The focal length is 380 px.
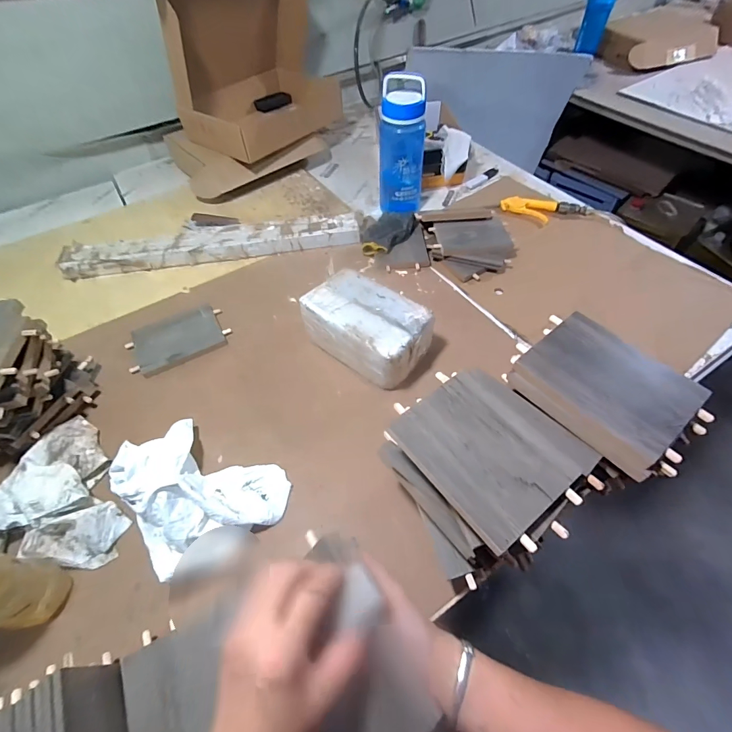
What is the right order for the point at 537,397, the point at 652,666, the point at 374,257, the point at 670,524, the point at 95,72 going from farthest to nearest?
the point at 670,524
the point at 652,666
the point at 95,72
the point at 374,257
the point at 537,397

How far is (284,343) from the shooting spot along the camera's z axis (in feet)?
2.365

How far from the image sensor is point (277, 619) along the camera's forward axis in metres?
0.257

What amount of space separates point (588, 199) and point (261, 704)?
191.0 centimetres

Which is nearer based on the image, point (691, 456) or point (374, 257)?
point (374, 257)

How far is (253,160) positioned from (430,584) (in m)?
0.993

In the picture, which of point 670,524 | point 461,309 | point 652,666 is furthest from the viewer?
point 670,524

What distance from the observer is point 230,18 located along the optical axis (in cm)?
93.3

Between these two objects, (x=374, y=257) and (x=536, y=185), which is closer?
(x=374, y=257)

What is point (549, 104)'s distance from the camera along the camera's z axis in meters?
1.408

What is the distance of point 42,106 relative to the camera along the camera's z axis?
102.0 cm

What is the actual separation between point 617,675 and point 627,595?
0.817ft

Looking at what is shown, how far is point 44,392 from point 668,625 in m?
1.858

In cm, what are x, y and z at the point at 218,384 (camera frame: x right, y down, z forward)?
(-25.8, 3.2, 66.2)

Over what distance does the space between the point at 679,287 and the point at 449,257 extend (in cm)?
49.2

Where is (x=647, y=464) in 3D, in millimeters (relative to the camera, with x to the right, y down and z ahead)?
(259, 91, 349)

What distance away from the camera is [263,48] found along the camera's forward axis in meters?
1.059

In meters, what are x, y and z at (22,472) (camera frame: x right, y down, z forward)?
(-0.479, 0.148, 0.527)

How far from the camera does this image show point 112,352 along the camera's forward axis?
707 millimetres

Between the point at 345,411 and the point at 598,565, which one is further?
the point at 598,565

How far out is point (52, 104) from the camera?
1.028 meters

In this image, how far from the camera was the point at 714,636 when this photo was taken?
1236 millimetres

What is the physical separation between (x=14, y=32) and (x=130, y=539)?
1.224 m
